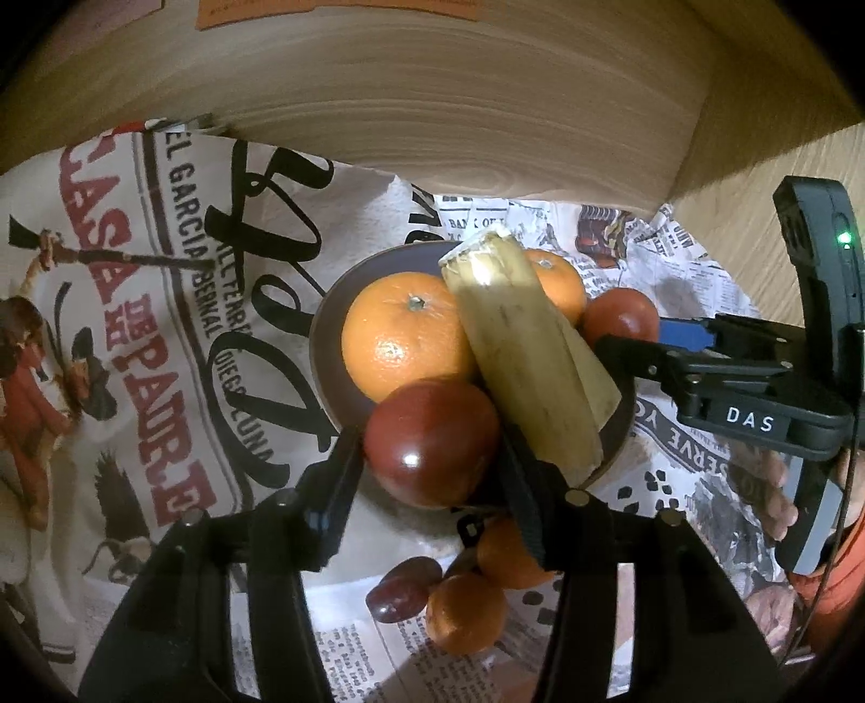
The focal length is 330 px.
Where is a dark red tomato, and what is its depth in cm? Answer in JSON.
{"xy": [433, 441], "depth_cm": 9.6}
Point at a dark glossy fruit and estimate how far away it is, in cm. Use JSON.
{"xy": [403, 590], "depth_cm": 10.3}
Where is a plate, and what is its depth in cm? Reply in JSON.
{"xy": [325, 346], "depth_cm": 16.6}
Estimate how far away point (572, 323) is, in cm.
18.1
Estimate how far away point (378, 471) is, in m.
0.102
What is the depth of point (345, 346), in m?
0.142
